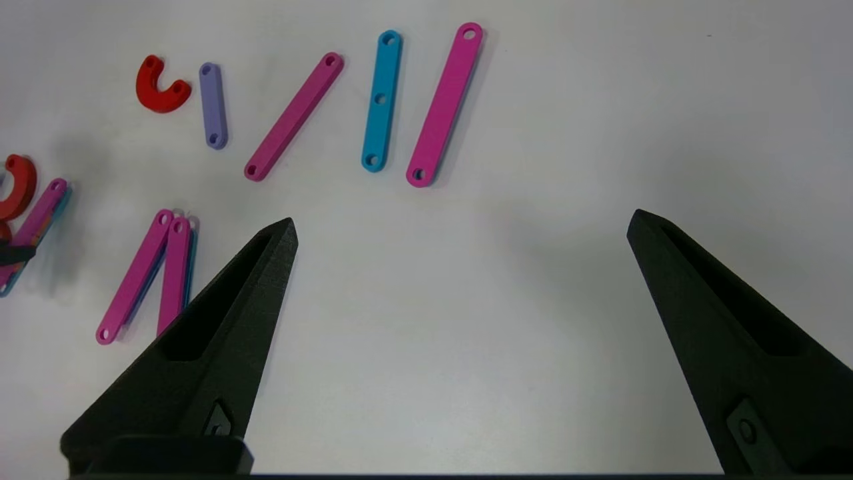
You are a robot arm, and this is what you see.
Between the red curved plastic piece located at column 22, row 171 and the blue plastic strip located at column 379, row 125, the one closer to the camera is the blue plastic strip.
